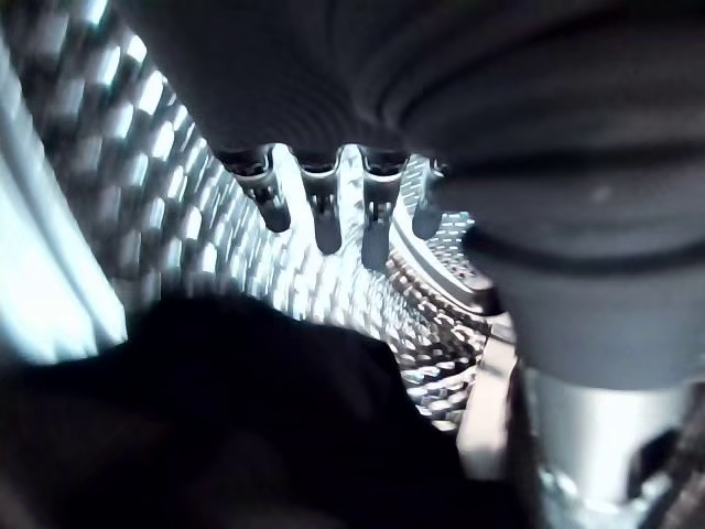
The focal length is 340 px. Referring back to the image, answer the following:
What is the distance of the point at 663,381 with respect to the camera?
7.0cm

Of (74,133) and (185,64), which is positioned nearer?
(185,64)

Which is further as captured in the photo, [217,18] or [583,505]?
[583,505]

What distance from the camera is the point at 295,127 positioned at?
0.09 m

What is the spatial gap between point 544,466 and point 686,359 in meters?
0.09

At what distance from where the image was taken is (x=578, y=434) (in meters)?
0.09

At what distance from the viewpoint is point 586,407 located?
82 mm

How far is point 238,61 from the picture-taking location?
69 mm

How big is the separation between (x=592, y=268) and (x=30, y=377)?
17.1 cm

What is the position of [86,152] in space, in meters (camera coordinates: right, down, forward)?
(-0.136, -0.066, 0.169)

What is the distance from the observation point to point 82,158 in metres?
0.17

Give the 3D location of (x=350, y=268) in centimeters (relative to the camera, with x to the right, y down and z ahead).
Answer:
(-1.1, -2.0, 40.2)

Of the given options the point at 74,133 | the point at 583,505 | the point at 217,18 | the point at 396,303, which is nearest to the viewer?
the point at 217,18

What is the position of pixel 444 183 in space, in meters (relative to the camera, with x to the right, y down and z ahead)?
(0.016, -0.019, 0.065)

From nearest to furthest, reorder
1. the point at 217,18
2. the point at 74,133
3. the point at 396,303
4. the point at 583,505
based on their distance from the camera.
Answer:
the point at 217,18
the point at 583,505
the point at 74,133
the point at 396,303

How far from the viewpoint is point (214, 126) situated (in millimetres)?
83

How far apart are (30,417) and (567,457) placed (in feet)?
0.60

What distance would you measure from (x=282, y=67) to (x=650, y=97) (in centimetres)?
6.1

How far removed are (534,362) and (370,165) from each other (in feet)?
0.27

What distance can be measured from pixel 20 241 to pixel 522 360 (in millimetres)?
204

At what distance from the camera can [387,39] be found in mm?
50

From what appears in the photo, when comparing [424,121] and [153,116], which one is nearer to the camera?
[424,121]

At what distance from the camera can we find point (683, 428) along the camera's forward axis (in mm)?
85
